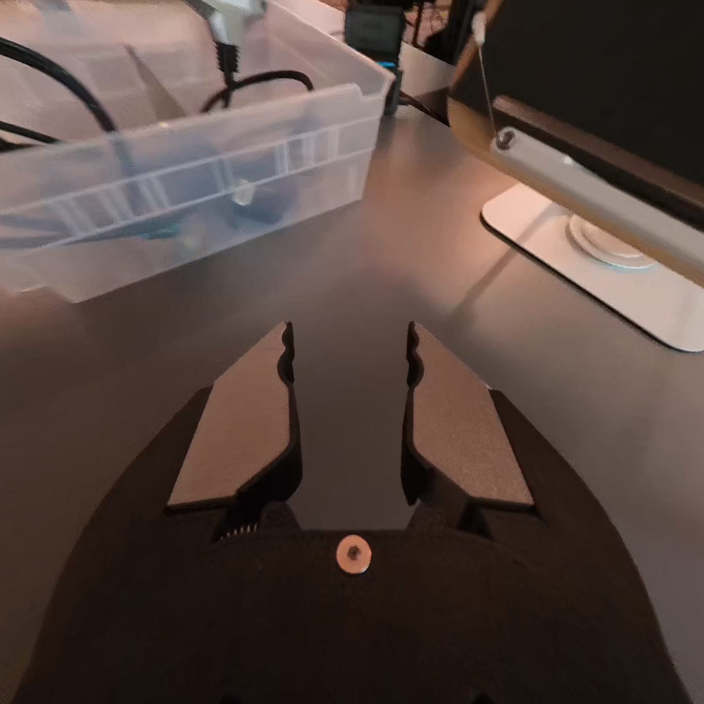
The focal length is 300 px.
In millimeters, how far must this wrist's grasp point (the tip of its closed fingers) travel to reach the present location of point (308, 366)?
69

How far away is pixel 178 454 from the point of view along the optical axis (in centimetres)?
7.1

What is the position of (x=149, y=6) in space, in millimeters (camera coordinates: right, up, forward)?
(-198, 338, 289)

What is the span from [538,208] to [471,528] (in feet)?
1.195

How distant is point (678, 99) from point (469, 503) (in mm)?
248

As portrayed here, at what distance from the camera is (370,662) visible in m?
0.039

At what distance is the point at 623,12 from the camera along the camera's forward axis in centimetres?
16.6

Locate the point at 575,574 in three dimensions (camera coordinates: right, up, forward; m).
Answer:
(0.039, -0.039, 0.051)

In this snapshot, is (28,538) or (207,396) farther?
(28,538)

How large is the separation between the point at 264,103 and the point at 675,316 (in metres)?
0.361

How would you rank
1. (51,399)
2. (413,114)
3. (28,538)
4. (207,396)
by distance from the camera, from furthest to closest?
(413,114), (51,399), (28,538), (207,396)

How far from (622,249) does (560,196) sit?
0.463 feet

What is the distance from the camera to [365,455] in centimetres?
18.2

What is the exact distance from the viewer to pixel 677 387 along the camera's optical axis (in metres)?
0.222

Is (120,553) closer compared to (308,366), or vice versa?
(120,553)

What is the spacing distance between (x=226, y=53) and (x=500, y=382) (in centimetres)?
37.8

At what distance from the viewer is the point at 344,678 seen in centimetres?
3.8

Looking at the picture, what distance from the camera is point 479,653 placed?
0.040 meters

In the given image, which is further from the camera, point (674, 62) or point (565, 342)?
point (565, 342)

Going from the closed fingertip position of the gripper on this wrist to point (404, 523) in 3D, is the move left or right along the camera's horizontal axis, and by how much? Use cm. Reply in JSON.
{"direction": "right", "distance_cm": 3.0}

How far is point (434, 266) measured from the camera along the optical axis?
0.270 metres

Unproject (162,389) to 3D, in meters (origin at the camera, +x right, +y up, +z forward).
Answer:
(-0.124, -0.025, 0.194)

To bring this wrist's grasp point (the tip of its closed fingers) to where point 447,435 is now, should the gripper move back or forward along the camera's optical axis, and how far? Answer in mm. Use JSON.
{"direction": "back", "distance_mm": 76}

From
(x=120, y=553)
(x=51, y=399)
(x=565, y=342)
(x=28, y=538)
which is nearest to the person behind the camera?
(x=120, y=553)

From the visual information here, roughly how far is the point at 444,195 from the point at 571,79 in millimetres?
147

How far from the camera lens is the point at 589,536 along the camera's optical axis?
0.185ft

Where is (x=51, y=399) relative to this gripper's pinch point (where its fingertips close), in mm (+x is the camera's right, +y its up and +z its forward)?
(-188, -44, 33)
